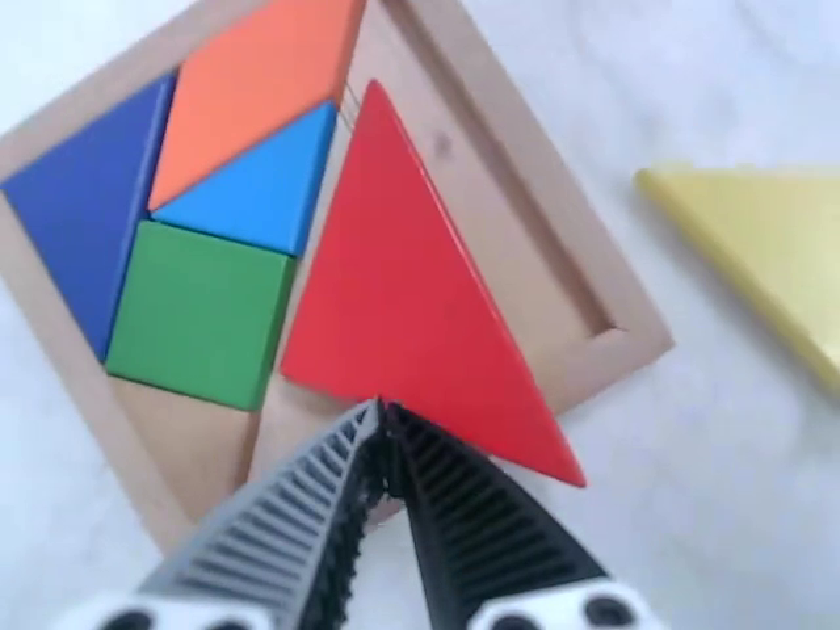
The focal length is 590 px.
Input: Give your best guess for how wide the green square @ <198, 309> is.
Output: 0.038 metres
Input: How far from the camera would you say the yellow triangle @ <768, 251> is?
Output: 0.126 metres
Input: From where this photo was taken, how far away is the green square @ <198, 309>?
Output: 0.138 metres
